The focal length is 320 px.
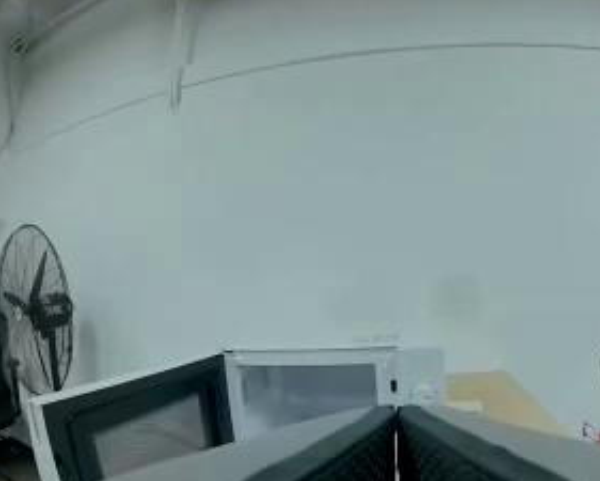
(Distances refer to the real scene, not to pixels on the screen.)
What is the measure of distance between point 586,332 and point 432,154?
3.122 ft

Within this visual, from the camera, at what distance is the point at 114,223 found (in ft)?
5.33

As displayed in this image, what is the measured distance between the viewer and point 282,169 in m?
1.36

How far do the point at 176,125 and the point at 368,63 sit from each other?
3.153ft

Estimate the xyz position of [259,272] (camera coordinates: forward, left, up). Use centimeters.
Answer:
(134.1, 16.7, -12.9)

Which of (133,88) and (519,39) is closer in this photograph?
(519,39)

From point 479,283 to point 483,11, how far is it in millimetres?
1293

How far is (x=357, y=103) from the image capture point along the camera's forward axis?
4.277 feet

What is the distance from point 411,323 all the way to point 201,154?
1177mm

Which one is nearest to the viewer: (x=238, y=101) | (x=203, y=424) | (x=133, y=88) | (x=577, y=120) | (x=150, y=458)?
(x=150, y=458)

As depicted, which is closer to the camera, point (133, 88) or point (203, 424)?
point (203, 424)

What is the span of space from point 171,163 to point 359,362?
1.36 metres

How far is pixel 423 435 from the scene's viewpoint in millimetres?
83

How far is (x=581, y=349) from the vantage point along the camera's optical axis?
0.89m

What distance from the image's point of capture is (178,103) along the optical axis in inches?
62.73

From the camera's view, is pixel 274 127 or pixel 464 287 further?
pixel 274 127

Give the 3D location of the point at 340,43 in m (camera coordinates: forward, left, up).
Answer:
(1.370, -0.149, 0.913)

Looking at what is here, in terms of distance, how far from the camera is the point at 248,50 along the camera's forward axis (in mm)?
1516

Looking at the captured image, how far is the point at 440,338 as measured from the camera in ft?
3.56

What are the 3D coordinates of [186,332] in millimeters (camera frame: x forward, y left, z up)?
(1418, 507, -396)

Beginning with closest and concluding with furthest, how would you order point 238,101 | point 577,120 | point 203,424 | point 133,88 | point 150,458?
point 150,458
point 203,424
point 577,120
point 238,101
point 133,88

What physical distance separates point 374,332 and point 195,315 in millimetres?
775

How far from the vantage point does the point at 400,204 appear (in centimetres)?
119.6
